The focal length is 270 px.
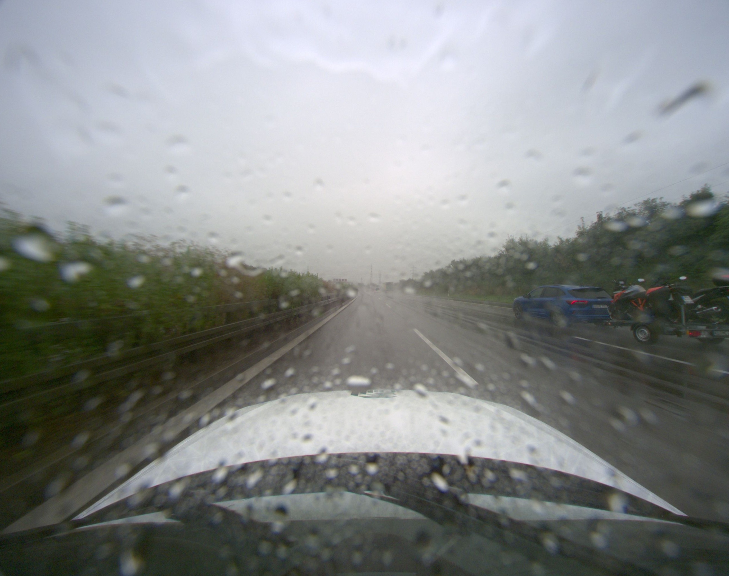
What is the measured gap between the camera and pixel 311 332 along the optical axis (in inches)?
385

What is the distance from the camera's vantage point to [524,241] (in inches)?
1395

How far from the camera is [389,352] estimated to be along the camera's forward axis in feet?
20.9

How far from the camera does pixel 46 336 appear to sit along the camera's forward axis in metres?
2.66

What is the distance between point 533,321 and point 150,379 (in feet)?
41.9

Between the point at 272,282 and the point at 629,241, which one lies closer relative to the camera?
the point at 272,282

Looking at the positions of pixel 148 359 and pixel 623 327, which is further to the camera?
pixel 623 327

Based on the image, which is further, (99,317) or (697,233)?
(697,233)

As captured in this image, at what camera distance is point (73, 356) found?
2.89 meters

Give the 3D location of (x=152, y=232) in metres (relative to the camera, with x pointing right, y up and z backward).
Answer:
(-3.23, 0.80, -4.06)

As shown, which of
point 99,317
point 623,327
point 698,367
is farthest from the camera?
point 623,327

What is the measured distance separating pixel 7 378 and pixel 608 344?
10288mm

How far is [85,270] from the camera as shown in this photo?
10.5 feet

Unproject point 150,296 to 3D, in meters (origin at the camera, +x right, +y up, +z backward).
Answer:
(-2.92, -0.13, -3.63)

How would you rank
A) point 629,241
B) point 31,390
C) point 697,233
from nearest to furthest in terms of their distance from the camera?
point 31,390 < point 697,233 < point 629,241

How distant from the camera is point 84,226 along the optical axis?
10.6 ft

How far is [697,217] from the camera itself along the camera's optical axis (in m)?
16.9

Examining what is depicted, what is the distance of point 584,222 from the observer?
27.6 m

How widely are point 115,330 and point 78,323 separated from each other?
1.26ft

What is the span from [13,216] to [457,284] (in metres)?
58.7

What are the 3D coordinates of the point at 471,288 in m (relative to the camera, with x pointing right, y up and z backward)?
(17.81, -0.39, -47.61)

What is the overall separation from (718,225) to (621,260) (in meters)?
6.59

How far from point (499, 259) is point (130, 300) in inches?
1728
